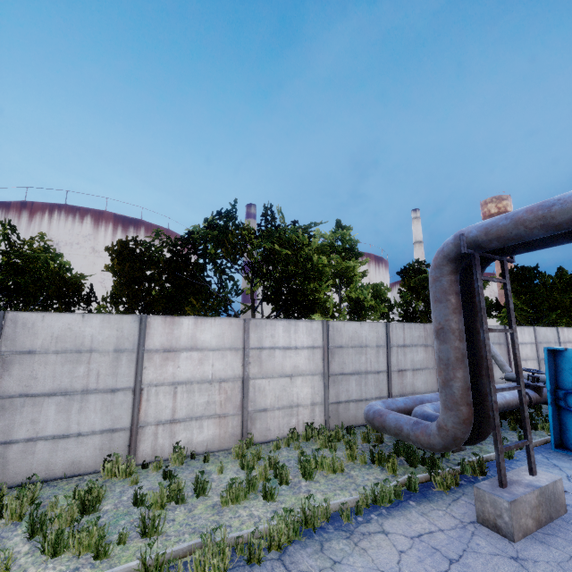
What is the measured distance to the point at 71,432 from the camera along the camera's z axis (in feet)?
21.9

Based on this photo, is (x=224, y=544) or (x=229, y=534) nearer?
(x=224, y=544)

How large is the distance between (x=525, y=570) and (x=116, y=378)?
8.41m

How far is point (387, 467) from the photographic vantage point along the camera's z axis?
6.83 m

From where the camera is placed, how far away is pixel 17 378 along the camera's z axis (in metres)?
6.39

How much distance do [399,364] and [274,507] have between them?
7.72 m

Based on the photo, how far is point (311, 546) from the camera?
4.39 metres

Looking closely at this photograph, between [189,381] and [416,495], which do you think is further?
[189,381]

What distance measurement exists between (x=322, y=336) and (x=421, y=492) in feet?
16.8

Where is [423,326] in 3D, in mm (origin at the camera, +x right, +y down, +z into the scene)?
(5891, 1746, 12281)

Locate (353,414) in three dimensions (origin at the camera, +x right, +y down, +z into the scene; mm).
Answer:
(2400, 4561, 10172)

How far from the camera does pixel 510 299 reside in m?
5.94

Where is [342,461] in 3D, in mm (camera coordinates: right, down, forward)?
(1346, 4167, 6785)

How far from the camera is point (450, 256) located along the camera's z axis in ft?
19.5

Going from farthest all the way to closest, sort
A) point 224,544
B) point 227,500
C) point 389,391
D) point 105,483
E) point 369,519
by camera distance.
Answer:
point 389,391 → point 105,483 → point 227,500 → point 369,519 → point 224,544

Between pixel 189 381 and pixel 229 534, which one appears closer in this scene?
pixel 229 534

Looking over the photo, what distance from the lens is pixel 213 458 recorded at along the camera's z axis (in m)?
7.55

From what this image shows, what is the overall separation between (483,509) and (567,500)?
235cm

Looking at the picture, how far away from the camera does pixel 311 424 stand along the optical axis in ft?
30.3

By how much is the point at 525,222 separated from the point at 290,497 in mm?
6647

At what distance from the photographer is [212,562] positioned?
3.80m

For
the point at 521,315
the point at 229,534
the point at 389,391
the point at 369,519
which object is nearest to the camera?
the point at 229,534

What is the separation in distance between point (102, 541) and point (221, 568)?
1.86 metres
